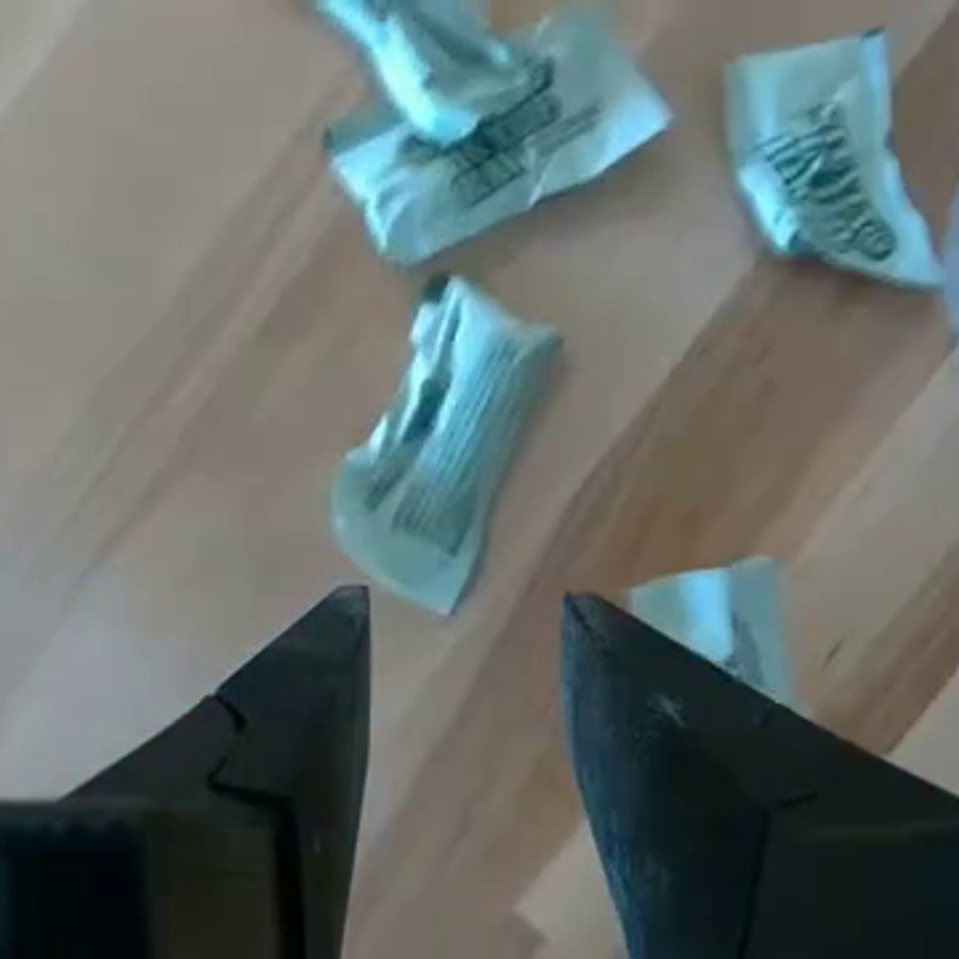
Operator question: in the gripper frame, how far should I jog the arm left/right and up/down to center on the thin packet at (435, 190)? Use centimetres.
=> left: 0.3 cm, then up: 5.3 cm
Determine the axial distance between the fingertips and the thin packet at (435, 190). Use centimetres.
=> 7.6 cm
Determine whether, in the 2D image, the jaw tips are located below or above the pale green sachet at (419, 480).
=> below
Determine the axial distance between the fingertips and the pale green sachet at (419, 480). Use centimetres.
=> 6.4 cm
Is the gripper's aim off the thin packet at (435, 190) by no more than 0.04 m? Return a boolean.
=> false
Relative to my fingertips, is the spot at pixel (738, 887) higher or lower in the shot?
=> lower
